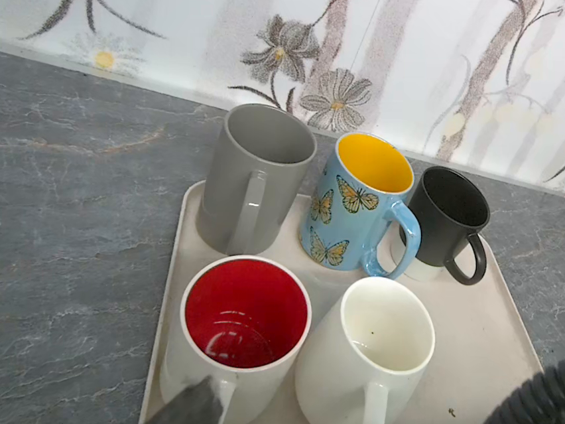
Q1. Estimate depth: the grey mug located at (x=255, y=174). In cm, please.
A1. 39.0 centimetres

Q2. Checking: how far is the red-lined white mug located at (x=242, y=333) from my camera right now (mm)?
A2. 390 millimetres

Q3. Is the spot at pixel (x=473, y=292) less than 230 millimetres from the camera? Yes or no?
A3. no

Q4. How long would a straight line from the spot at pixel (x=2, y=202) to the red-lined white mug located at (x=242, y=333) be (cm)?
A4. 21.5 centimetres

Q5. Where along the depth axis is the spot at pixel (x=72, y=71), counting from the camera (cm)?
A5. 57.9 centimetres

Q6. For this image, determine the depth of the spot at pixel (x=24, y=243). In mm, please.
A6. 429 millimetres

